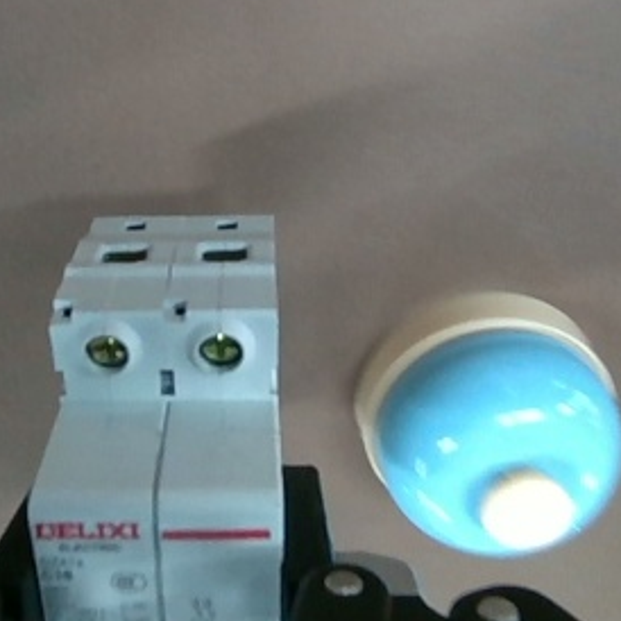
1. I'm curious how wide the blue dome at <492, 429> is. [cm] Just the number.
6
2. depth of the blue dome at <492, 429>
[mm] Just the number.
198
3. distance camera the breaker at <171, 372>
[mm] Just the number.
142
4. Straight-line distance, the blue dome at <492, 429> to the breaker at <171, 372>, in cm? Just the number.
9
